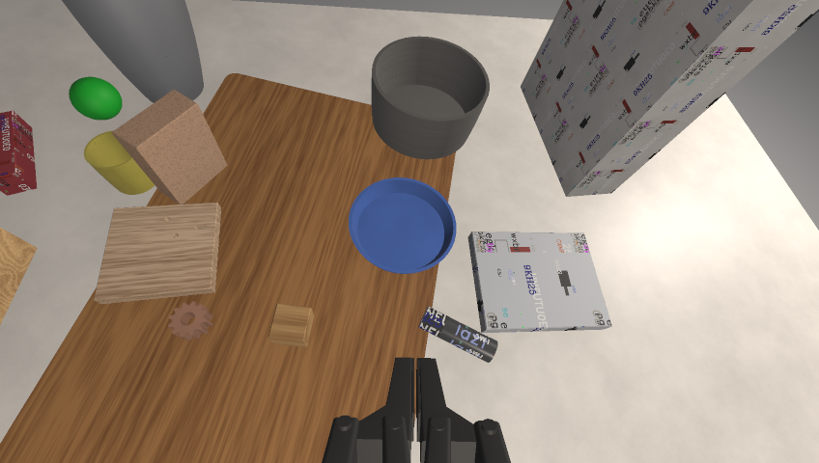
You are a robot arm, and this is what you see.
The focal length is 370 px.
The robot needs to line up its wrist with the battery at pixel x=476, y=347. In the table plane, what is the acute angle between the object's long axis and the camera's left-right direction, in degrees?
25 degrees.

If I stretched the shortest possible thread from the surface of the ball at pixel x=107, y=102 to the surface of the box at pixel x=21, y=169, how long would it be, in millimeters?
48mm.

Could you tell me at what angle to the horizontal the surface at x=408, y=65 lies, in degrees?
87 degrees.

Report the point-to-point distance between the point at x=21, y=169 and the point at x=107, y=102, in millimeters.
97mm.

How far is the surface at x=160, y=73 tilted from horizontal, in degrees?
81 degrees.

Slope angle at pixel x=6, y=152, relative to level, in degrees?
0 degrees.

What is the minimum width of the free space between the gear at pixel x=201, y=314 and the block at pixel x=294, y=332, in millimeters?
55mm.

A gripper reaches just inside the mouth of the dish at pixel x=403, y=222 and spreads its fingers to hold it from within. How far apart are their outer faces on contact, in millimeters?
102mm.

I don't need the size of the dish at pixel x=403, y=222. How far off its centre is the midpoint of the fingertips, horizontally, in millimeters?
161mm.

